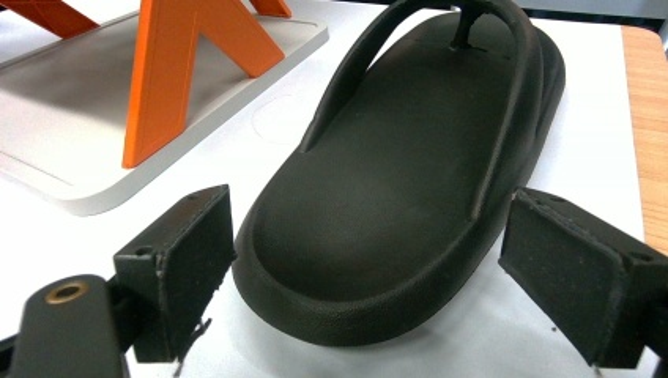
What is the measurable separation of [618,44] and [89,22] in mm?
487

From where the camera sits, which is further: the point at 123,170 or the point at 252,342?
the point at 123,170

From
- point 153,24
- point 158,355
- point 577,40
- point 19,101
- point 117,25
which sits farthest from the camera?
point 117,25

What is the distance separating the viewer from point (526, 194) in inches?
3.42

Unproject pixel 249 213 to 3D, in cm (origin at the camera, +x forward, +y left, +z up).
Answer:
(13.7, 3.3, -1.0)

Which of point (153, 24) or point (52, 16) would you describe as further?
point (52, 16)

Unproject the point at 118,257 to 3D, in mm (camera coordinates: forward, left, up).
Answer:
(63, 40, -13)

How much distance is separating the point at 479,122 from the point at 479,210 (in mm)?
70

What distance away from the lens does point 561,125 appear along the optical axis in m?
0.20

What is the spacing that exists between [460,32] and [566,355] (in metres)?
0.21

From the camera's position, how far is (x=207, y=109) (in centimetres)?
21.9

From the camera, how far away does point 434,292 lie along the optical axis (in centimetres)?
10.8

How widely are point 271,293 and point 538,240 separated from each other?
0.08 meters

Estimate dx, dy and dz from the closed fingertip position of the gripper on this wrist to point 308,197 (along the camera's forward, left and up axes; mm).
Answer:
(27, 19, 3)

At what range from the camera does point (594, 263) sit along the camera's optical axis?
66 mm

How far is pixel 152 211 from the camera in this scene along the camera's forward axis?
0.561 ft

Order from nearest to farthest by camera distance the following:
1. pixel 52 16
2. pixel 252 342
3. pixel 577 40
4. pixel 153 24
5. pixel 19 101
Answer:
pixel 252 342 → pixel 153 24 → pixel 19 101 → pixel 577 40 → pixel 52 16

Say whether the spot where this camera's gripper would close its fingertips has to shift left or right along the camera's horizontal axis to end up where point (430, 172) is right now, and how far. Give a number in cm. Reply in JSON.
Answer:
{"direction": "right", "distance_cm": 3.3}

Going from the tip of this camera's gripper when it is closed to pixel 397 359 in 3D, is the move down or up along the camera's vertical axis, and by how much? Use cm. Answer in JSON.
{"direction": "down", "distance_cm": 5.1}

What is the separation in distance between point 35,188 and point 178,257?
0.16 m

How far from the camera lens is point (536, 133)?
6.33 inches

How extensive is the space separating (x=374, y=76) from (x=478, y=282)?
0.13m

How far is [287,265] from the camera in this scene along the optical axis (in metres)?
0.12

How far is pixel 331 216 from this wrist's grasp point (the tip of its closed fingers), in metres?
0.02

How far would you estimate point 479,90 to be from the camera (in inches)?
7.88

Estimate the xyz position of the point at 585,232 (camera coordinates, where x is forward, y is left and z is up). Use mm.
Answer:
(69, -51, -9)

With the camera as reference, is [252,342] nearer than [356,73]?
Yes
